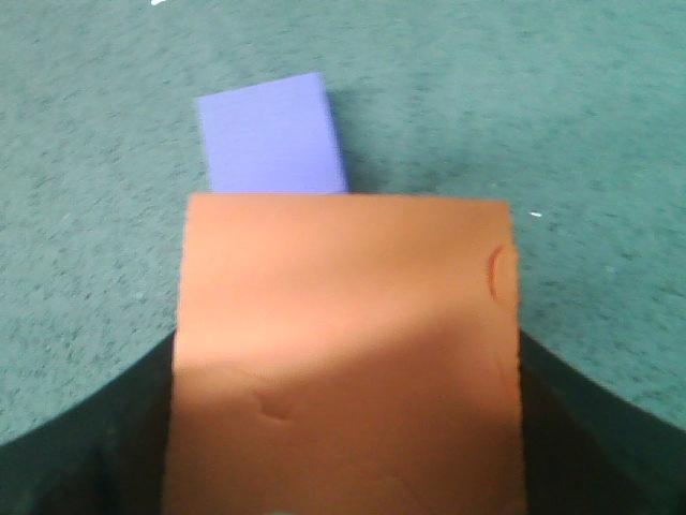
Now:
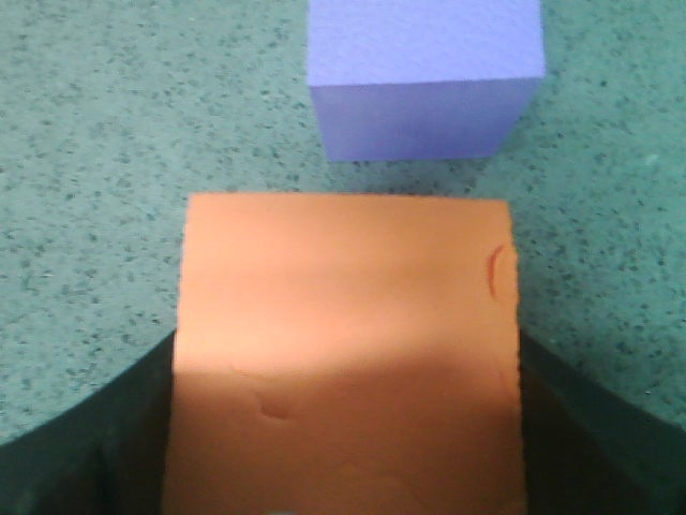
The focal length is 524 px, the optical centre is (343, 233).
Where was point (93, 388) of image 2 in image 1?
hidden
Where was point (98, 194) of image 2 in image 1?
[105, 293]
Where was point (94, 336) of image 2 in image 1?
hidden
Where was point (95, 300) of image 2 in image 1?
[115, 363]
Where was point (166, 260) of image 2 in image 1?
[156, 328]
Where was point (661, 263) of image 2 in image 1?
hidden
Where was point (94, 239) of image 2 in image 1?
[107, 323]
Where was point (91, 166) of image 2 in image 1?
[98, 275]
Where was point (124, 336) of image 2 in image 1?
hidden
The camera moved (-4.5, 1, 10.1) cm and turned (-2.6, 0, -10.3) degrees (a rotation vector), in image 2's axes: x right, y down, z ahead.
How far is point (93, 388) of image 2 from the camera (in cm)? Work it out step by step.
Same point in image 1: hidden, so can't triangulate
Depth ~ 18.7 cm
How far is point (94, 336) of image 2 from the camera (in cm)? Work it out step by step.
Same point in image 1: hidden, so can't triangulate
Depth ~ 19.1 cm
